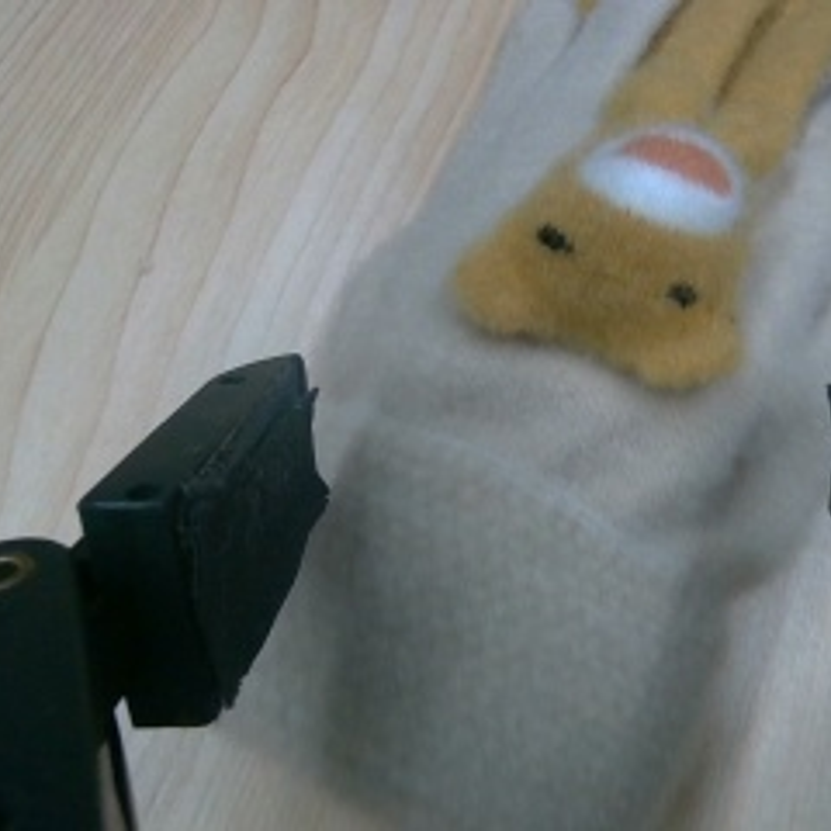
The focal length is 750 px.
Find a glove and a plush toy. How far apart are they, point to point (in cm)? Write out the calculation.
Glove: pixel (569, 500), depth ≈ 11.0 cm
Plush toy: pixel (611, 302), depth ≈ 11.6 cm
Difference across the image ≈ 3.1 cm
Depth difference = 11.6 − 11.0 = 0.6 cm
Total distance = √(difference across the image² + depth difference²) = √(3.1² + 0.6²) = 3.2 cm
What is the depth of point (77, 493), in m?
0.148
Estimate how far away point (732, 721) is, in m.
0.137
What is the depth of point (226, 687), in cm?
7.5
